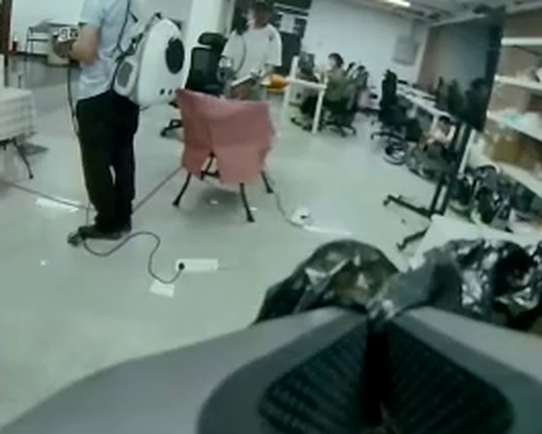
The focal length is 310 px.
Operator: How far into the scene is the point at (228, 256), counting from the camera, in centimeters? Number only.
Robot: 193.8
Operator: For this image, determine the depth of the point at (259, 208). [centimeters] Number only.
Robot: 248.9
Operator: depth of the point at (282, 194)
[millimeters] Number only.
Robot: 2755
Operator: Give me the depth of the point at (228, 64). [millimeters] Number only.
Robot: 2612
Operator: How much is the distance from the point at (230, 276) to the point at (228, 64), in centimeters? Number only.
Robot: 185.6
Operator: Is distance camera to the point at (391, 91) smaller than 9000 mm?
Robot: yes
